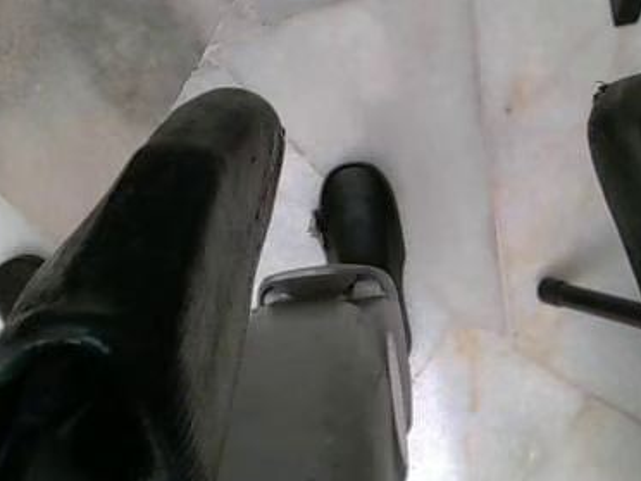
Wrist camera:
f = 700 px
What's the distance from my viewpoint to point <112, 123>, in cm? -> 63.6cm
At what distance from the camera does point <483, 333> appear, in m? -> 0.652m
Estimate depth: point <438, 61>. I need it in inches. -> 24.1in
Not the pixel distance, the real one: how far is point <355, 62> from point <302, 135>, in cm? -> 8.2cm
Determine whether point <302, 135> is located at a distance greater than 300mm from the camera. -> Yes
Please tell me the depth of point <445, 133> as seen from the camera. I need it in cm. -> 62.3cm
